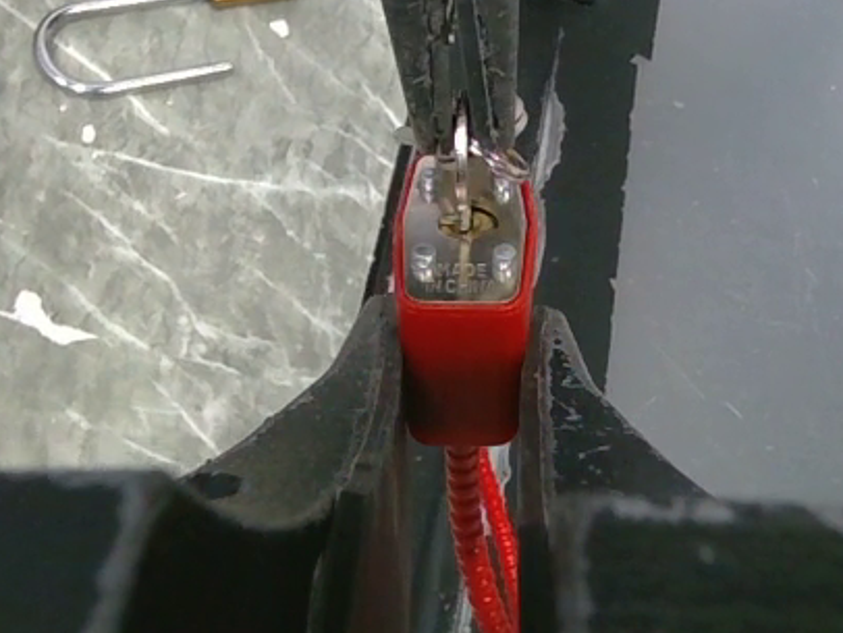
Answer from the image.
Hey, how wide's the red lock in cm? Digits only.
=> 1.8
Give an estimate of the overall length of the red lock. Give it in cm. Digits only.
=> 4.1
